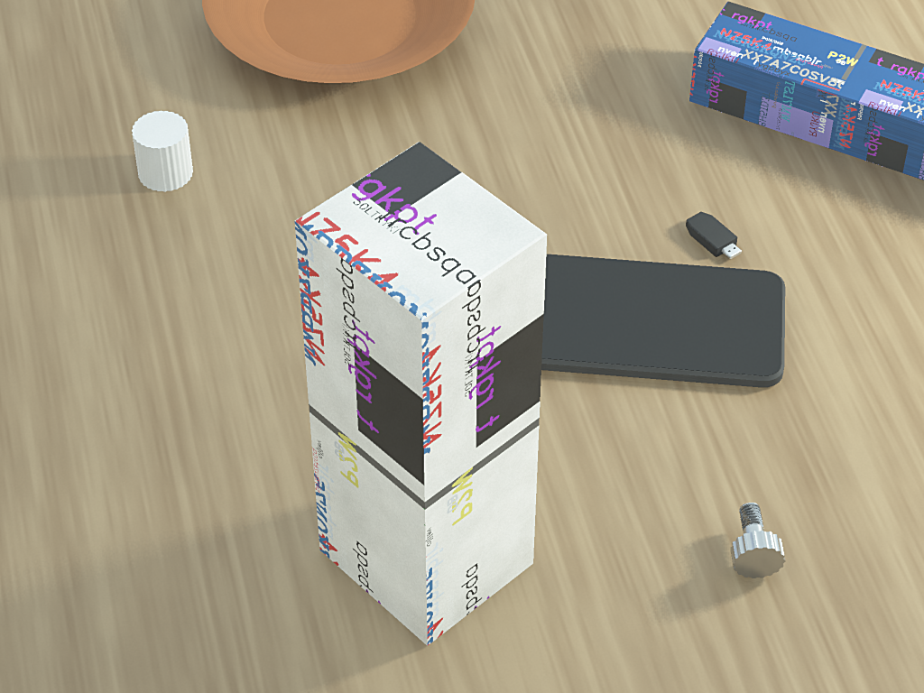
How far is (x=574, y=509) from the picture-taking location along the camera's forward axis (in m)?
1.052

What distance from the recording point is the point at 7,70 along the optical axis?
1261 millimetres

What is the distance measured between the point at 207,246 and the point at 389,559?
10.20 inches

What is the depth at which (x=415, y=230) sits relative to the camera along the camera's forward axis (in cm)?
87.0

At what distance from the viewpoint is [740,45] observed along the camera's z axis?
3.991 ft

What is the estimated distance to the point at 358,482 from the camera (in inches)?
37.82

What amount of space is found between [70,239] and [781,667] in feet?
1.442

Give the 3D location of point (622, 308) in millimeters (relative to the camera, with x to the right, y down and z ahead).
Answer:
(81, -19, 1127)

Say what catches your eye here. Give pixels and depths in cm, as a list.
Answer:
- plug (713, 235): 116.4 cm
- bolt (756, 546): 100.8 cm

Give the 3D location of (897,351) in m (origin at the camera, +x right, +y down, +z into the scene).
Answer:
(0.219, 0.002, 1.119)

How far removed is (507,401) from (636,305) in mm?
221

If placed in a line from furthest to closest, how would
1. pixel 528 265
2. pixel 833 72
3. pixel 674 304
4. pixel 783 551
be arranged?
pixel 833 72 > pixel 674 304 > pixel 783 551 > pixel 528 265

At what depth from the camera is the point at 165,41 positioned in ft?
4.193

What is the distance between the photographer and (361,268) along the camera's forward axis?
0.856 meters

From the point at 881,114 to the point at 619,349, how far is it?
205mm

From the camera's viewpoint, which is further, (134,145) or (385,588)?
(134,145)

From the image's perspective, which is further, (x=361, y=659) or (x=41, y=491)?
(x=41, y=491)

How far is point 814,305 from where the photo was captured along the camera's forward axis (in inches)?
44.89
